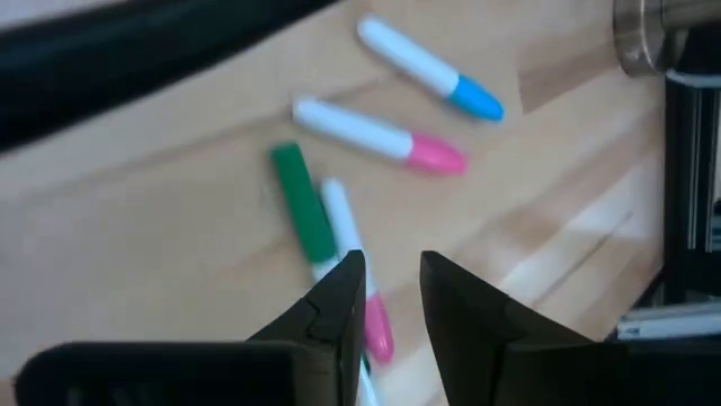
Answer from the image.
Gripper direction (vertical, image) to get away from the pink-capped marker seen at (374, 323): up.
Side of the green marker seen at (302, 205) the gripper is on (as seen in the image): right
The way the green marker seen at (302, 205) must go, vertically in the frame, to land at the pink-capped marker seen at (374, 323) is down.
